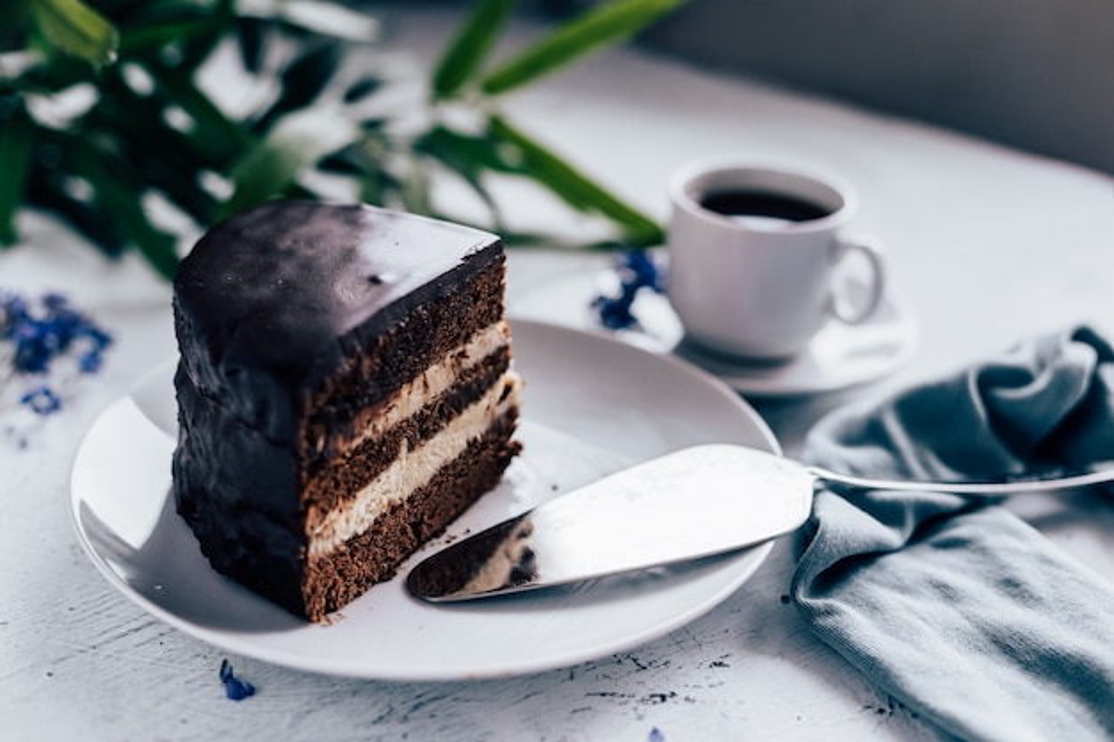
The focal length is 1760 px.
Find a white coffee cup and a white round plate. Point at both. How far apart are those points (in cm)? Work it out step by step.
White coffee cup: pixel (766, 257), depth ~ 60.0 cm
White round plate: pixel (392, 625), depth ~ 48.5 cm
Difference across the image ~ 16.0 cm
Depth difference = 60.0 - 48.5 = 11.5 cm
Straight-line distance = sqrt(difference across the image**2 + depth difference**2) = sqrt(16.0**2 + 11.5**2) = 19.7 cm
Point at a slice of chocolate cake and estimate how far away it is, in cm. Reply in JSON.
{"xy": [337, 394], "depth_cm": 48.5}
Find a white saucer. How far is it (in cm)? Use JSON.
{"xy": [746, 378], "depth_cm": 61.3}
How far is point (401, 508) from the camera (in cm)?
52.4
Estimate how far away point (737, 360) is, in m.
0.625
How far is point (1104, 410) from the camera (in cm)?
56.5
